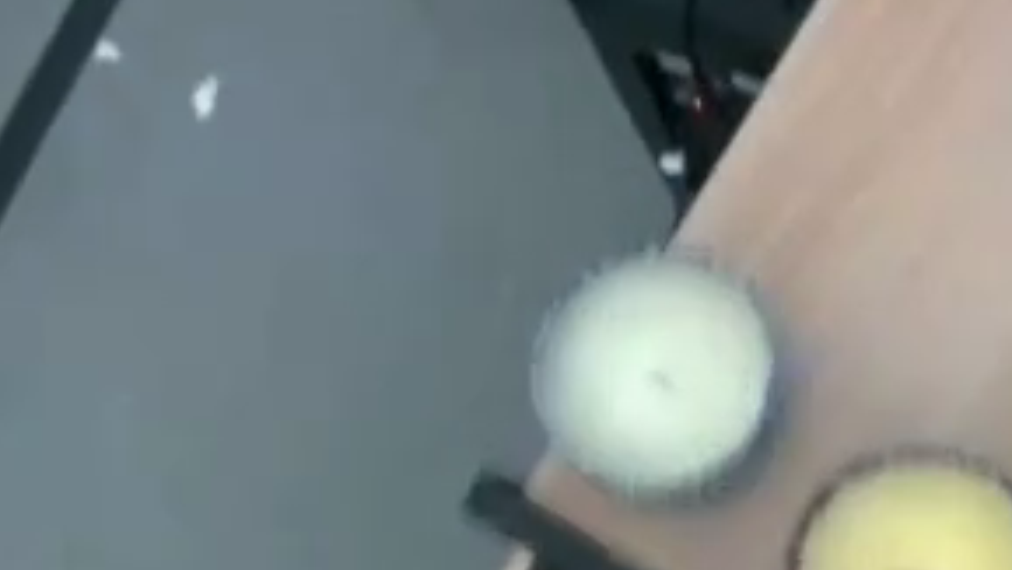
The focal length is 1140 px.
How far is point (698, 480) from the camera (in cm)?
26.2
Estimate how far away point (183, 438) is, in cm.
141.7
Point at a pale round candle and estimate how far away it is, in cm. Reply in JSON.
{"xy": [653, 365], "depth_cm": 26.2}
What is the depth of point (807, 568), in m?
0.255
